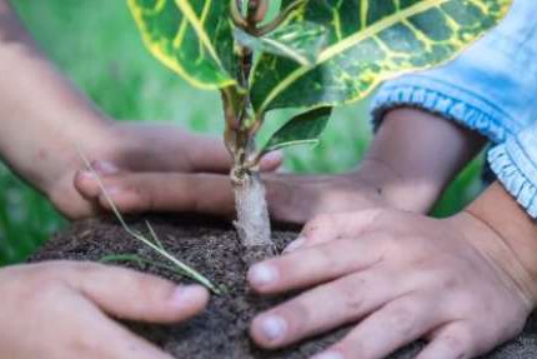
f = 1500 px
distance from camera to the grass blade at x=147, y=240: 59.2 centimetres.
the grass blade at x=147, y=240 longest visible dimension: 7.4 centimetres.
